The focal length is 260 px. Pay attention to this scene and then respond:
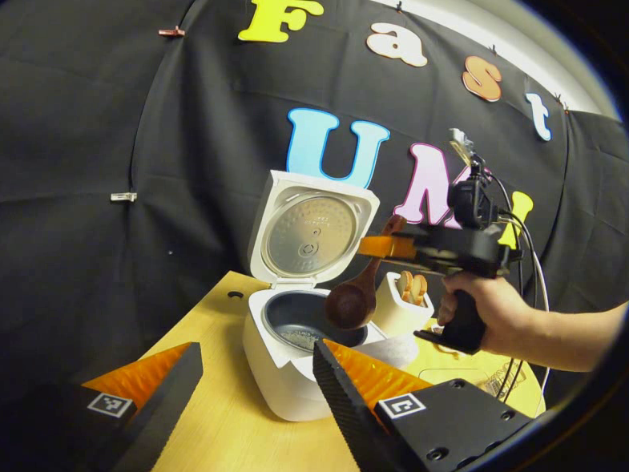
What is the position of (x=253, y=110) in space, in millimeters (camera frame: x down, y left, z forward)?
(-462, 177, 723)

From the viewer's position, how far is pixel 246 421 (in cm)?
30.7

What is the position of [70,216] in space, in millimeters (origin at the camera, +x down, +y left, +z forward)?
(-59, 670, 472)

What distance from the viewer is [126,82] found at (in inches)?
19.45

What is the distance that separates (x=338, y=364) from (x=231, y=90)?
2.943ft

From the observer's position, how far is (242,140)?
749 mm

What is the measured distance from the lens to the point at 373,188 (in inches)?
31.74

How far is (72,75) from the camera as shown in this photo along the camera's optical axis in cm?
29.8

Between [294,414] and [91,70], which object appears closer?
[294,414]

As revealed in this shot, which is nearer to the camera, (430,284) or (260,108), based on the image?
(260,108)

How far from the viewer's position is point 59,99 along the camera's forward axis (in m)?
0.302

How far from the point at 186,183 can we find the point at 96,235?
0.367 meters

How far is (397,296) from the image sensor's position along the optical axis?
602 mm

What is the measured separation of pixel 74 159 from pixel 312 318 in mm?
787

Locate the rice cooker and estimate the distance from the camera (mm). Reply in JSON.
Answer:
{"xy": [293, 361], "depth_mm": 296}

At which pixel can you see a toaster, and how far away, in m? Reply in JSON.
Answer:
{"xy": [402, 303], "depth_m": 0.586}

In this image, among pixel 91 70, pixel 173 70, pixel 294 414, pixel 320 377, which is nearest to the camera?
pixel 320 377

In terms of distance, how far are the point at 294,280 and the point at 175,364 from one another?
0.445 m

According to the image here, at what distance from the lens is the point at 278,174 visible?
15.94 inches

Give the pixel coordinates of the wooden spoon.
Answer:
(353,300)
